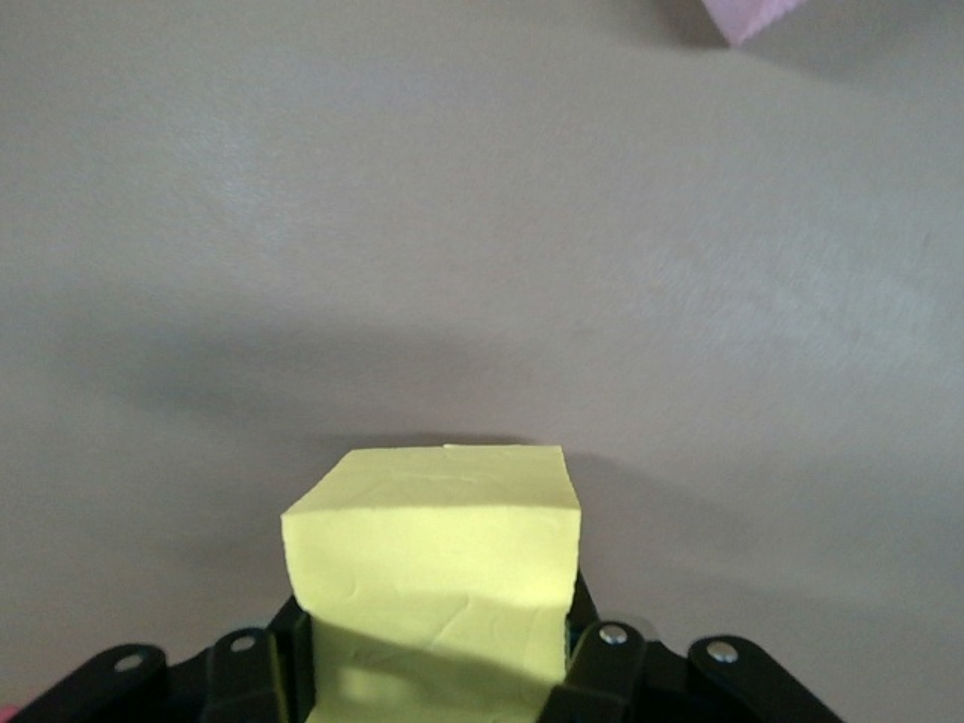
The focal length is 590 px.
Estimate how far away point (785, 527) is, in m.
0.196
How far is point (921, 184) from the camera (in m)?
0.185
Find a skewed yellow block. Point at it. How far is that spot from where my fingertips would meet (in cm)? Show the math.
Where the fingertips would meet: pixel (446, 576), depth: about 16.4 cm
Skewed yellow block: pixel (433, 556), depth: about 12.0 cm
Ahead = object depth - fingertip depth = 12.0 - 16.4 = -4.4 cm
Right of the fingertips: about 0.0 cm
Down from the fingertips: about -2.0 cm
Distance = sqrt(ahead^2 + right^2 + down^2) = sqrt((-4.4)^2 + 0.0^2 + (-2.0)^2) = 4.8 cm
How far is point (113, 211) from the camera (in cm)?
21.1
